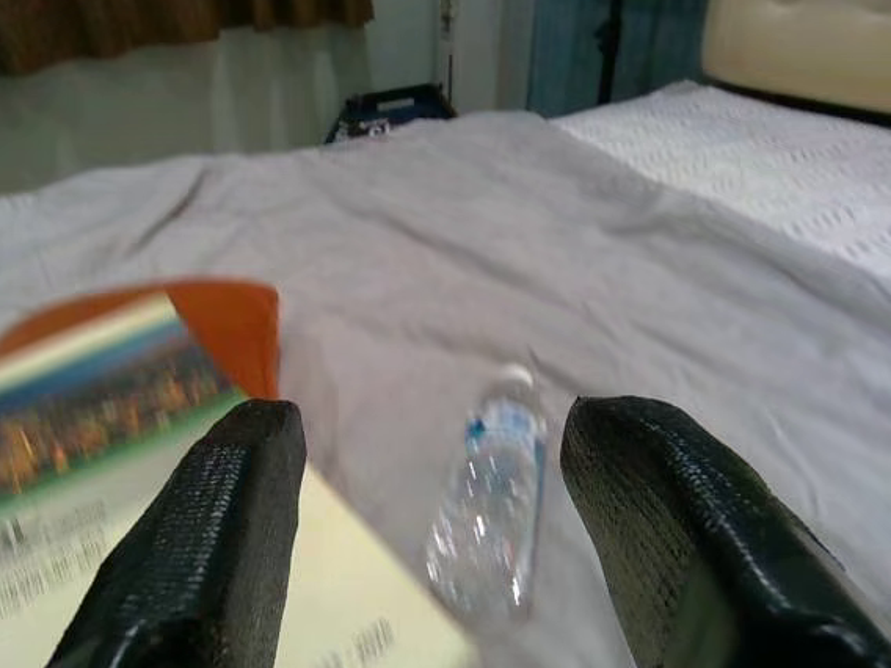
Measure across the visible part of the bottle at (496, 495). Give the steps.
Real span ≈ 5.8 cm
Endpoints: (450, 490), (539, 501)
Span in pixels = √((539 − 450)² + (501 − 490)²) = 90 px
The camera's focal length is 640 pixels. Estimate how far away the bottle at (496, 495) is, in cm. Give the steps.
Depth = focal length × real span / span in pixels = 640 × 5.8 / 90 = 41.2 cm
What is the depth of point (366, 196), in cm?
87.0
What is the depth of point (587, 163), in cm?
88.8
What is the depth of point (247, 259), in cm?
74.2
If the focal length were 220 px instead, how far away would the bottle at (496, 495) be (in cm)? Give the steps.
Depth = focal length × real span / span in pixels = 220 × 5.8 / 90 = 14.2 cm
